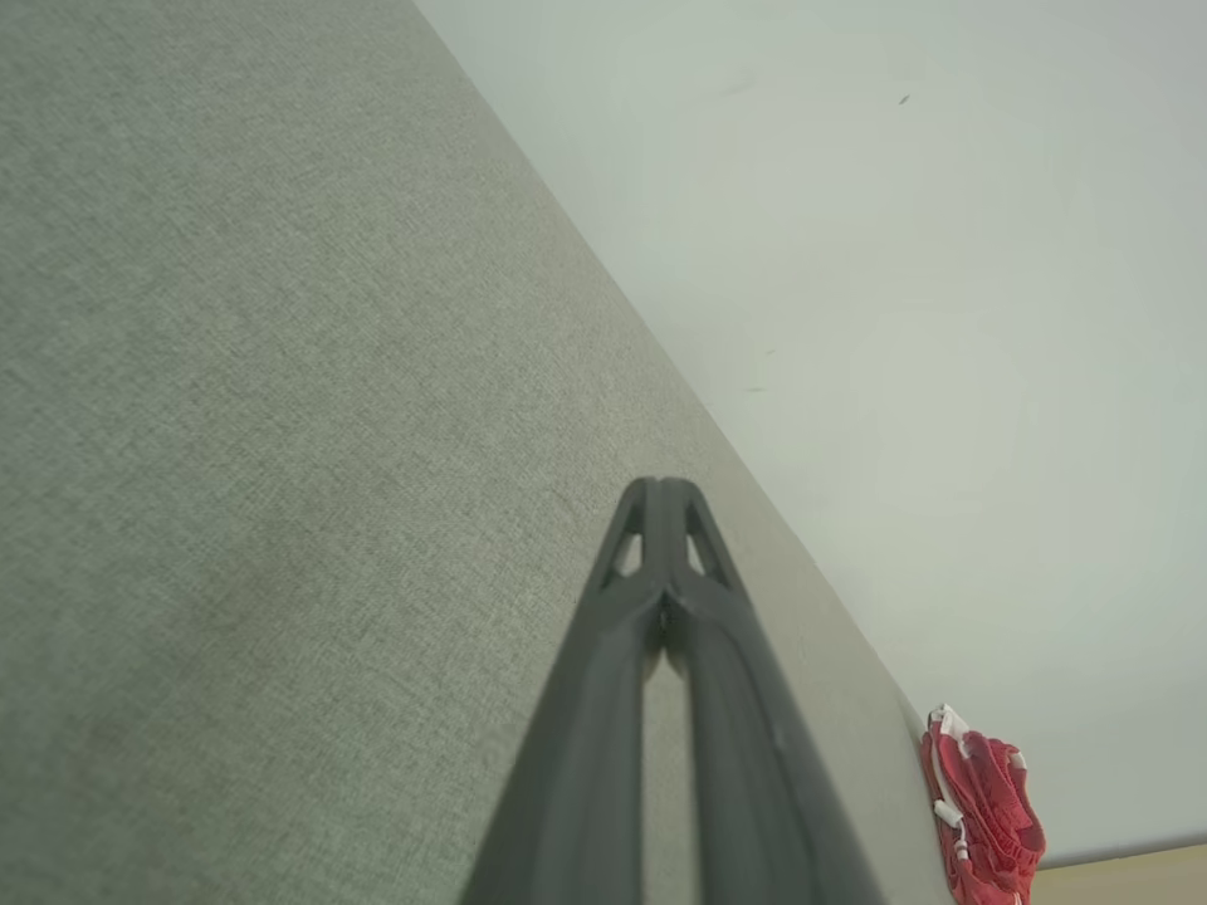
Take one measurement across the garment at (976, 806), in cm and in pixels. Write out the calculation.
Physical span ≈ 8.7 cm
Endpoints: (937, 815), (1027, 795)
Apparent span = √((1027 - 937)² + (815 - 795)²) = 92 px
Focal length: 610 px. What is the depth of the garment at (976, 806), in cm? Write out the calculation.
Distance = focal length · physical span / apparent span = 610 · 8.7 / 92 = 57.7 cm
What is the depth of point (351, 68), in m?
0.29
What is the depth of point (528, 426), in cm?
27.3
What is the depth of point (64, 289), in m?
0.14
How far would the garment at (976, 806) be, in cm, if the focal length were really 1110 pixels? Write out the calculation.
Distance = focal length · physical span / apparent span = 1110 · 8.7 / 92 = 105.0 cm
